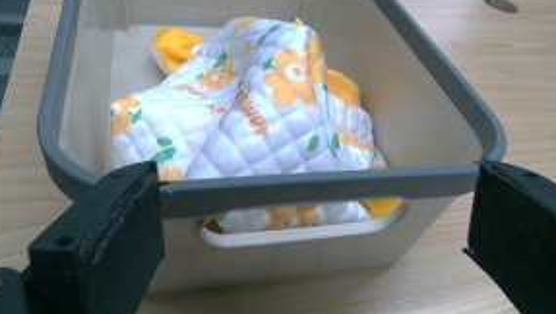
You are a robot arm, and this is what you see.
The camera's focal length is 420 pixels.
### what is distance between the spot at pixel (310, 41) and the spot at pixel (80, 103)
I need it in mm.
111

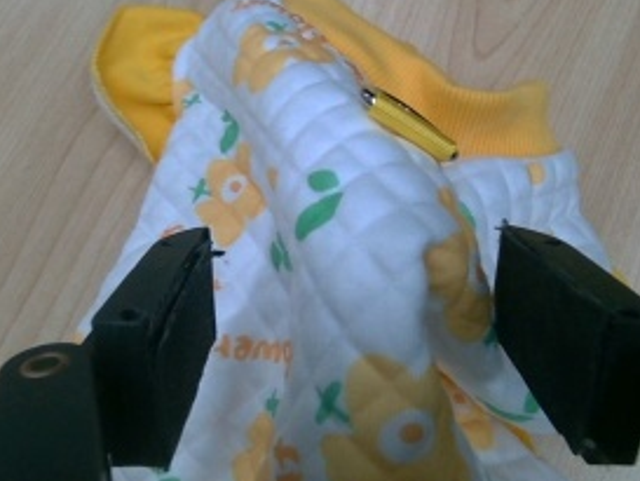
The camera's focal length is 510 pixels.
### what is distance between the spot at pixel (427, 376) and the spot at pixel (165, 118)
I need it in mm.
141

